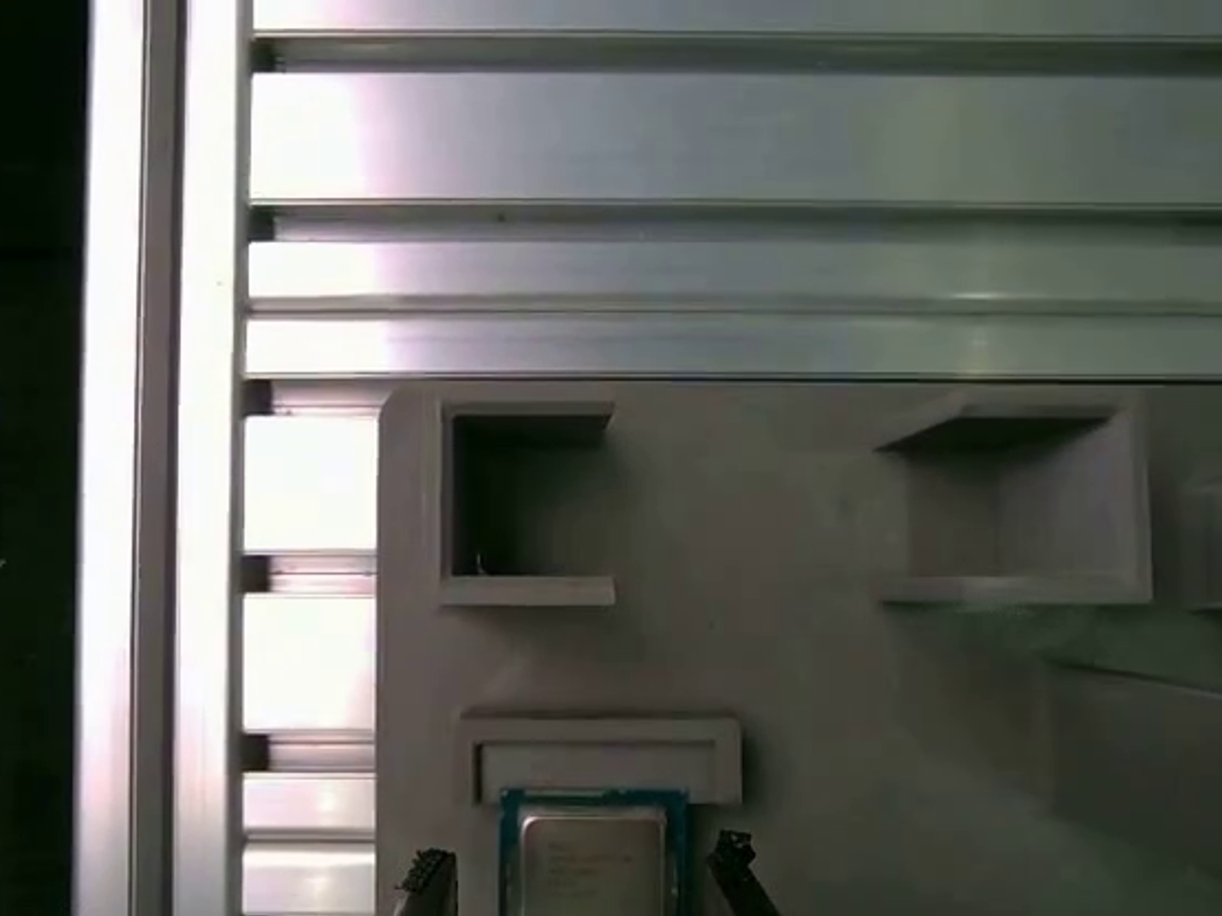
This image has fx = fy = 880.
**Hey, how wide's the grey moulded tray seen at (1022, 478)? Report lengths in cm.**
I'd estimate 4.7 centimetres.

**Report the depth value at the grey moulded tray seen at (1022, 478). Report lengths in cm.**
17.8 centimetres from the camera.

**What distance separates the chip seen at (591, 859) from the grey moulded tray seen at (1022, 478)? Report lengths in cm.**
It comes to 11.7 centimetres.

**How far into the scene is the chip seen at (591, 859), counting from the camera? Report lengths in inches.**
It's roughly 6.8 inches from the lens.

